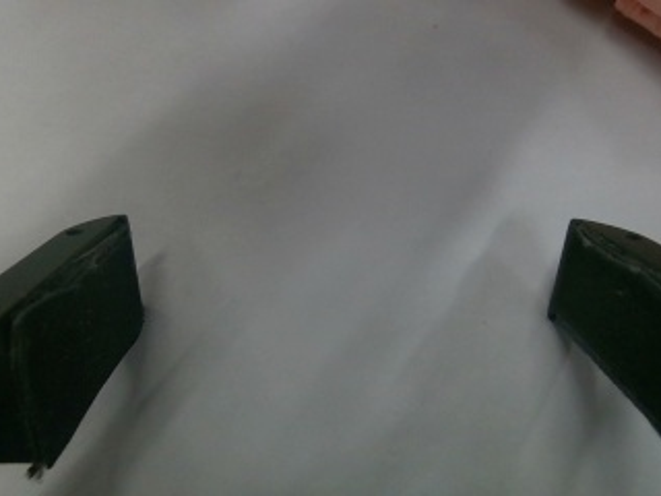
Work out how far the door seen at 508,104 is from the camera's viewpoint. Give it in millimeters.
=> I don't see any door in this image.
